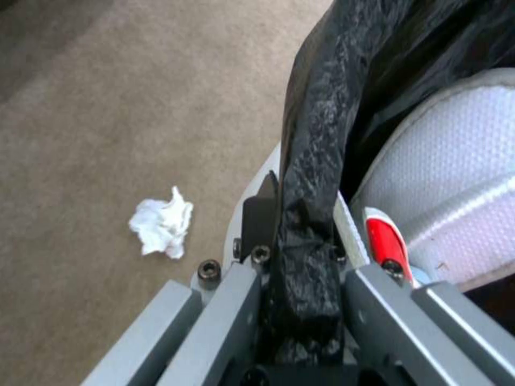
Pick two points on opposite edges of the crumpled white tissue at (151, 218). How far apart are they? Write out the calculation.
Real span ≈ 9.1 cm
Edge pixels: (132, 215), (188, 226)
Apparent span = sqrt((188 - 132)^2 + (226 - 215)^2) = 57 px
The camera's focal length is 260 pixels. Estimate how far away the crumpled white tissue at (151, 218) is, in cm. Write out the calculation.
Depth = focal length * real span / apparent span = 260 * 9.1 / 57 = 41.5 cm
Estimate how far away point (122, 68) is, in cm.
54.7
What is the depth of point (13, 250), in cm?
37.9
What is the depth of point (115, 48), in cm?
55.9
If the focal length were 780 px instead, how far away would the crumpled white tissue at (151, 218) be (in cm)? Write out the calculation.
Depth = focal length * real span / apparent span = 780 * 9.1 / 57 = 124.5 cm
